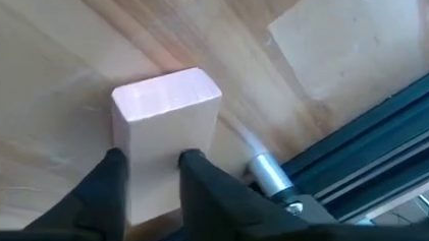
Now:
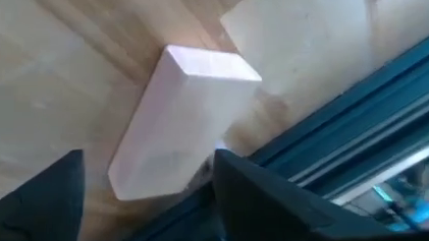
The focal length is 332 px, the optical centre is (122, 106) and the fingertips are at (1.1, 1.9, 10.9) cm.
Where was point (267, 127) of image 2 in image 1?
[309, 131]
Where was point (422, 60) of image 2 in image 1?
out of view
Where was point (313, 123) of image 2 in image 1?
[356, 128]
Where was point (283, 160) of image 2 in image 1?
[323, 166]
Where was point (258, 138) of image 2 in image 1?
[300, 142]
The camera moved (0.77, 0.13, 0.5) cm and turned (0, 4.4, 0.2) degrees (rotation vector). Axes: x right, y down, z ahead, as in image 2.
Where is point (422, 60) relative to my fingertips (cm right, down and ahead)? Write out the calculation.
Match in image 1: out of view, so can't triangulate
Depth by eye ≈ 14.3 cm
Right of the camera ≈ 13.1 cm
Down from the camera ≈ -2.0 cm
Offset = (right, down, depth) - fingertips = (13.1, -2.0, 14.3) - (1.1, 1.9, 10.9) = (12.0, -3.9, 3.4) cm
If I closed now, would that point be between the fingertips? no
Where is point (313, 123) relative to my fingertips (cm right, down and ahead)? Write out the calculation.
Match in image 1: (356, 128)
Lens distortion: small
Corrected for the turn = (356, 128) rotated by (0, -4.4, -0.2) degrees = (320, 126)
Parallax in x = 320 - 313 = 7 px, too small to triangulate
Depth by eye ≈ 15.7 cm
Right of the camera = (x - centre x) · depth / focal length = (313 - 122) · 15.7 / 332 = 9.0 cm
Down from the camera = (y - centre y) · depth / focal length = (123 - 106) · 15.7 / 332 = 0.8 cm
Offset = (right, down, depth) - fingertips = (9.0, 0.8, 15.7) - (1.1, 1.9, 10.9) = (7.9, -1.1, 4.8) cm
If I closed now, would that point be between the fingertips? no
